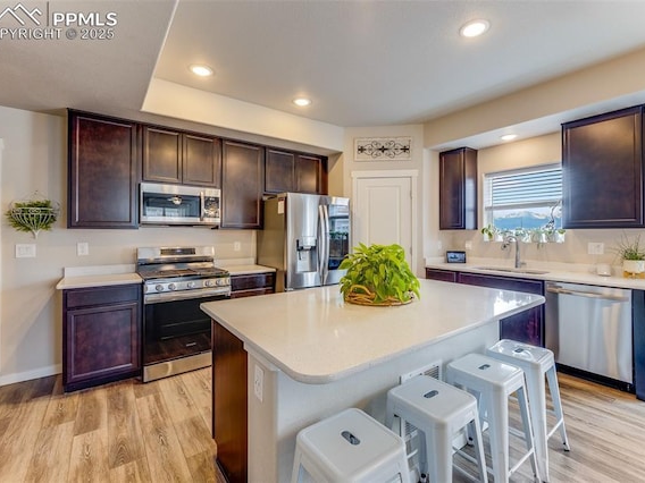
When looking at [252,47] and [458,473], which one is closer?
[458,473]

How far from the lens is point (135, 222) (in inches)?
127

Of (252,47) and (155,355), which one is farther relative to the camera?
(155,355)

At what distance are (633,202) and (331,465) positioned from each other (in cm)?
327

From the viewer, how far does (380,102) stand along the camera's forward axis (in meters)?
3.43

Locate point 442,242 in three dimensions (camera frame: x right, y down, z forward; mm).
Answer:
(1672, 11, 4365)

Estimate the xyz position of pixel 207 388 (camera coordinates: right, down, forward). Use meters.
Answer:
(-0.98, 1.27, 2.80)

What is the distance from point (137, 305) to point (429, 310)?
101 inches

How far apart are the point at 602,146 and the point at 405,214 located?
2054 millimetres

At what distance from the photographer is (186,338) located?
10.3 feet

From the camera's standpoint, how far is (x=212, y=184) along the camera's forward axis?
363cm

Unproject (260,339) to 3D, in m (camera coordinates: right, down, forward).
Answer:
(-0.23, 0.38, 1.24)

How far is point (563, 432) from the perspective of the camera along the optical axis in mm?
1851

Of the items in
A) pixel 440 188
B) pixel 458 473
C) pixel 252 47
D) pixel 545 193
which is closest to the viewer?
pixel 458 473

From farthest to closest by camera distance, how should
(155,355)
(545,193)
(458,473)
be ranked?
(545,193) > (155,355) > (458,473)

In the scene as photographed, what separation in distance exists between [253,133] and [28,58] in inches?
71.1

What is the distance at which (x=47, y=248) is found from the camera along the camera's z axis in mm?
3082

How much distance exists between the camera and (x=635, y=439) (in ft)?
6.34

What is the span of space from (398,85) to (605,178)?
6.80 ft

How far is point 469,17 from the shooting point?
206cm

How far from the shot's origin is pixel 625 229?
114 inches

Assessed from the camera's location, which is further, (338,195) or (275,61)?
(338,195)

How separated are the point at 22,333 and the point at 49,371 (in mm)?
421
